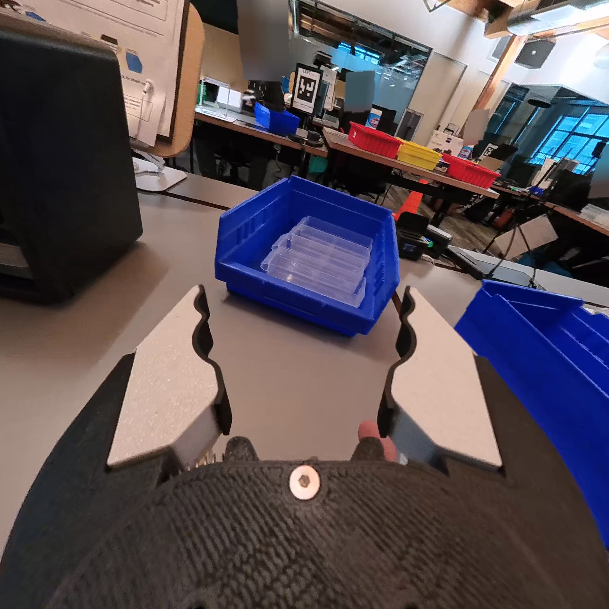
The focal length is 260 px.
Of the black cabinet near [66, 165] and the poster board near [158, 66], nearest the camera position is the black cabinet.
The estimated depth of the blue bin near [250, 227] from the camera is 36.9 cm.
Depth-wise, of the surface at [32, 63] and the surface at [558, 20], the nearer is the surface at [32, 63].
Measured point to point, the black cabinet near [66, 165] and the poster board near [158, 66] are 32.8 cm apart.
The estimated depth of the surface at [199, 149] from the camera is 184.4 cm.
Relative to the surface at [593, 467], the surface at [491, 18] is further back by 473.0 cm.
